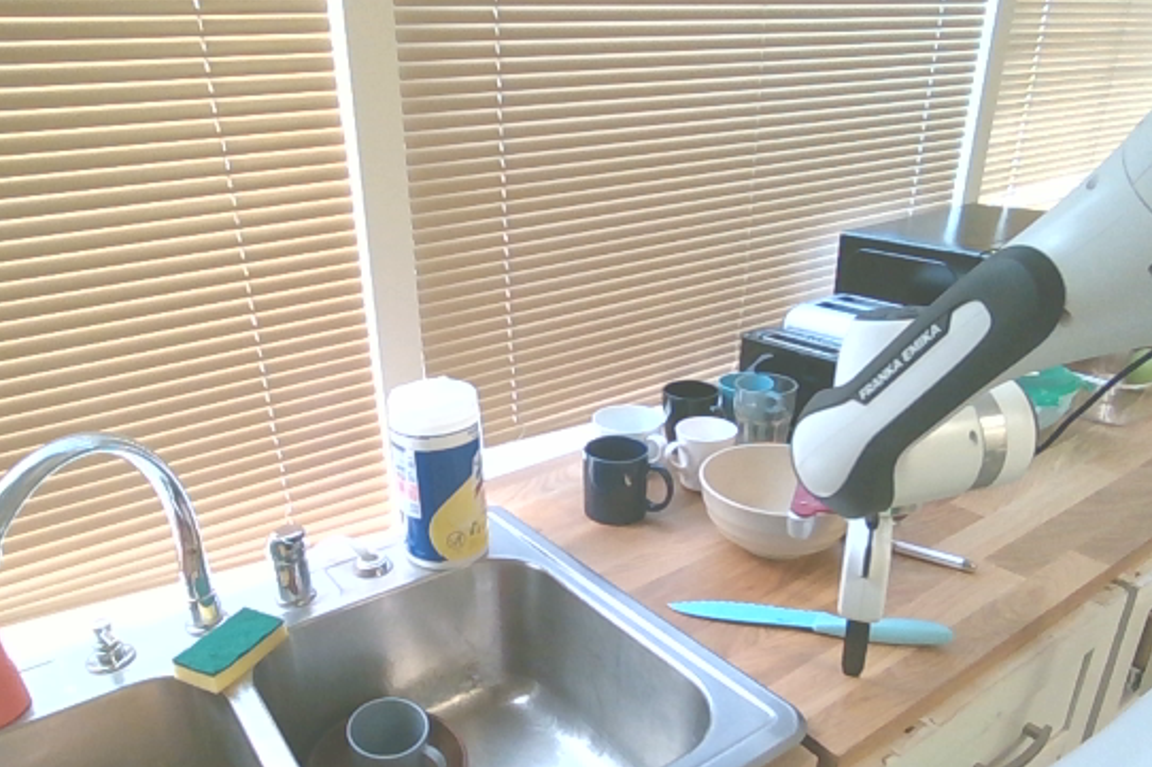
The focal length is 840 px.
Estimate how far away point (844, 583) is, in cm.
71.6
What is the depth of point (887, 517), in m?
0.738
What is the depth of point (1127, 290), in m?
0.438
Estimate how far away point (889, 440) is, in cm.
56.5
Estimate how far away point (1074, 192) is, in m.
0.465
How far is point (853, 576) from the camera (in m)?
0.712
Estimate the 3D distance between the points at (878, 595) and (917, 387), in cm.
24.4
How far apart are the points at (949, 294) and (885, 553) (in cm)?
26.9
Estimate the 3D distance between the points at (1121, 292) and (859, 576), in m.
0.332
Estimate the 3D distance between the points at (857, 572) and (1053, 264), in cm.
32.5
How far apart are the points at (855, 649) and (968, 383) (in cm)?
36.9
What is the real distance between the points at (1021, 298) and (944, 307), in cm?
4.9
